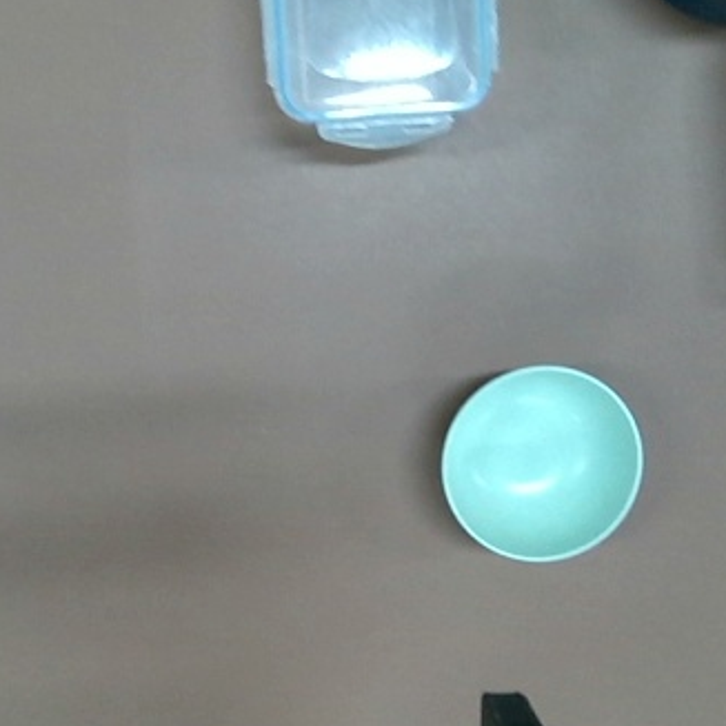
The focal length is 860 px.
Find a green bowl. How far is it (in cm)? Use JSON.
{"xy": [542, 456], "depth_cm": 62.2}
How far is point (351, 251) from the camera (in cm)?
60.6
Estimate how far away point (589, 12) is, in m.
0.576
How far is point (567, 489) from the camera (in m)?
0.619
